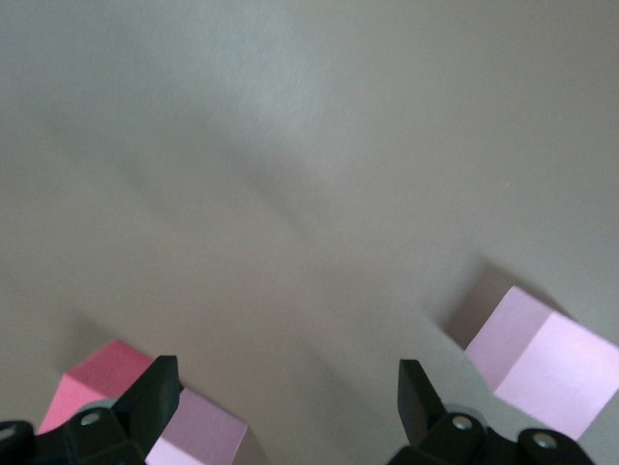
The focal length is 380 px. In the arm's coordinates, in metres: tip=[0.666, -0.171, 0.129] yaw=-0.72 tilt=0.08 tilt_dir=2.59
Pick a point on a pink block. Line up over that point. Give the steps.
Pink block: at (545, 363)
Where the gripper would land: (313, 298)
Error right in the picture ≈ 0.145 m
Error up in the picture ≈ -0.024 m
Picture right, in the arm's axes = (cos(yaw), sin(yaw)) = (cos(-0.72), sin(-0.72)) = (0.752, -0.659)
Picture up, in the arm's axes = (-sin(yaw), cos(yaw)) = (0.659, 0.752)
Move = error right × picture right + error up × picture up = 0.145 × (0.752, -0.659) + (-0.024) × (0.659, 0.752) = (0.093, -0.114) m
New position = tip + move = (0.666, -0.171) + (0.093, -0.114) = (0.759, -0.285) m
Length of the move = √(0.093² + (-0.114)²) = 0.147 m
Already lined up (within 0.02 m)? 0.147 ≥ 0.02, so no
